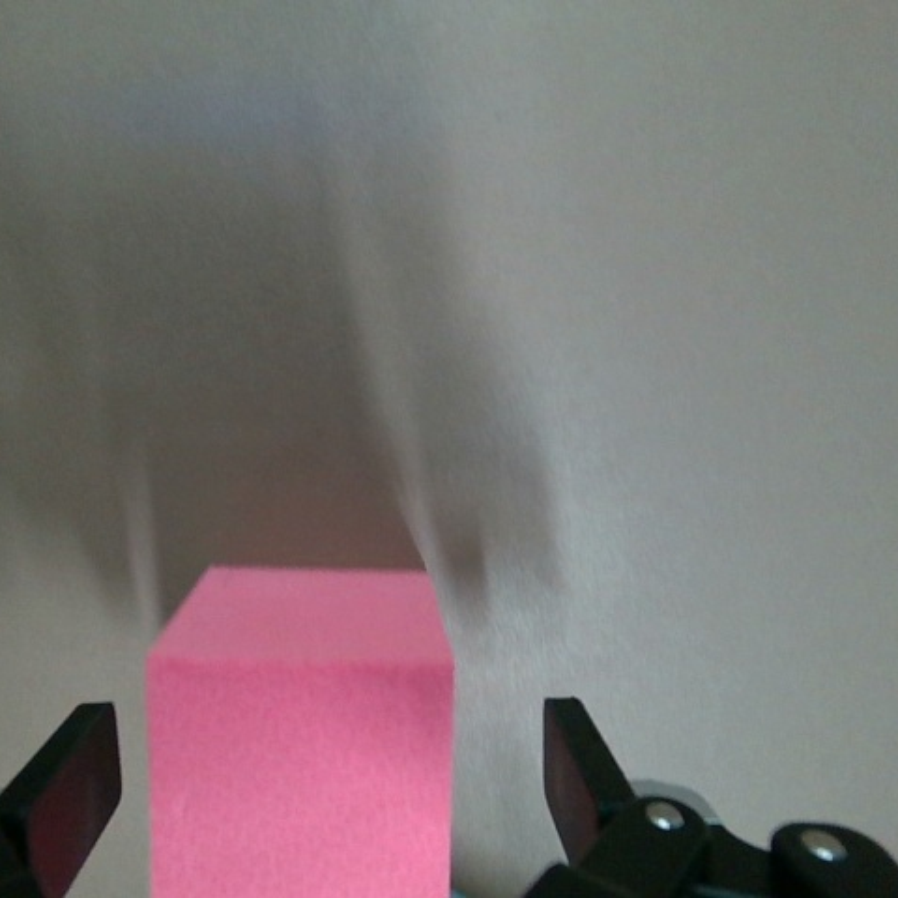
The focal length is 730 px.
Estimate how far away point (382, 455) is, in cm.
18.9
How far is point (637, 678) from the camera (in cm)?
19.8
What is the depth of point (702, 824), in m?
0.103
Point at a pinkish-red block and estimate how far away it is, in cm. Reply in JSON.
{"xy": [298, 683], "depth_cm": 13.6}
